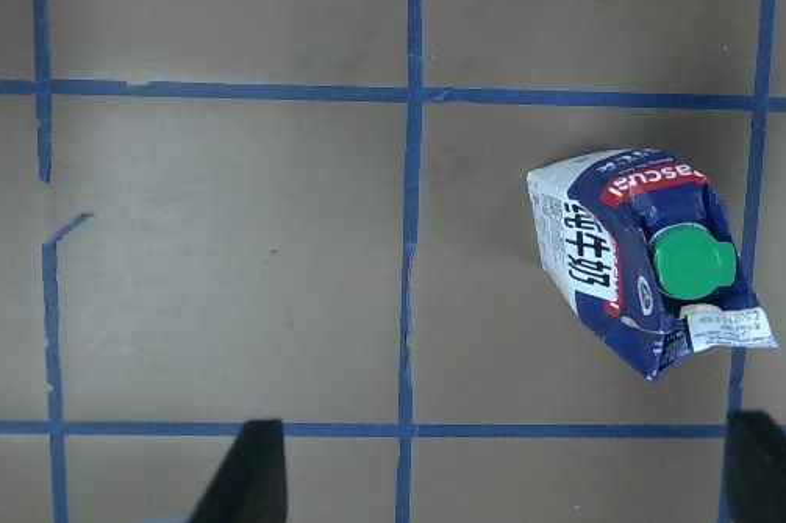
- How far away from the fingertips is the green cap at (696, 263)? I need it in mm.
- 178 millimeters
